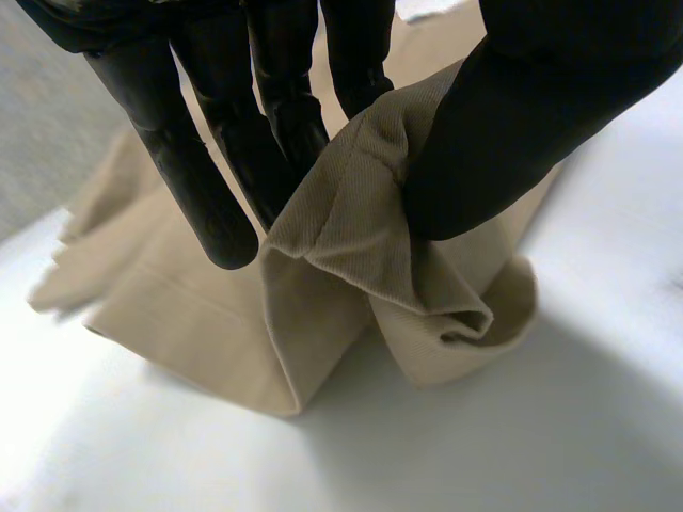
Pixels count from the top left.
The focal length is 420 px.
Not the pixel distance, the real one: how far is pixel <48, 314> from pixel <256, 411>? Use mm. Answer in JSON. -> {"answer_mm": 280}
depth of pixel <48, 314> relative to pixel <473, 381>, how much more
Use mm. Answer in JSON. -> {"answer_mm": 162}
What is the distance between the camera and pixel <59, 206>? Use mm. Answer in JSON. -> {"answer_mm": 648}
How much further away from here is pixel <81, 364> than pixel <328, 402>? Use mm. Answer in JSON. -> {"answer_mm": 81}
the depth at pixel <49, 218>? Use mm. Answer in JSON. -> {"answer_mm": 605}
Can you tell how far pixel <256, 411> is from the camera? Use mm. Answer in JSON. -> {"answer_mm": 276}
